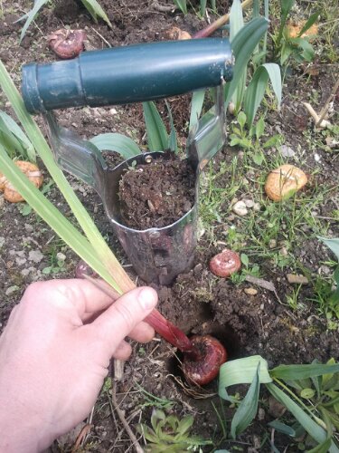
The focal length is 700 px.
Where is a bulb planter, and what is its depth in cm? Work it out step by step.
Position in the image: (127, 89)
Edge pixels: (119, 47), (166, 283)
Span in the image = sqrt((166 - 119)^2 + (283 - 47)^2) = 241 px
Actual span ≈ 16.1 cm
Distance from the camera = focal length * actual span / span in the image = 700 * 16.1 / 241 = 46.8 cm
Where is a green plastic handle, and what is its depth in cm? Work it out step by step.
Position in the image: (127, 74)
Edge pixels: (22, 91), (231, 58)
Span in the image = sqrt((231 - 22)^2 + (91 - 58)^2) = 212 px
Actual span ≈ 14.1 cm
Distance from the camera = focal length * actual span / span in the image = 700 * 14.1 / 212 = 46.6 cm
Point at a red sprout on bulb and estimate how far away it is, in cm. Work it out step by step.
Position in the image: (192, 349)
Edge pixels: (78, 265), (217, 371)
Span in the image = sqrt((217 - 78)^2 + (371 - 265)^2) = 175 px
Actual span ≈ 14.8 cm
Distance from the camera = focal length * actual span / span in the image = 700 * 14.8 / 175 = 59.2 cm
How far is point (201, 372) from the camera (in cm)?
59.3
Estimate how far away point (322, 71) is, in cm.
76.7
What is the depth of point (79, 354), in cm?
48.0
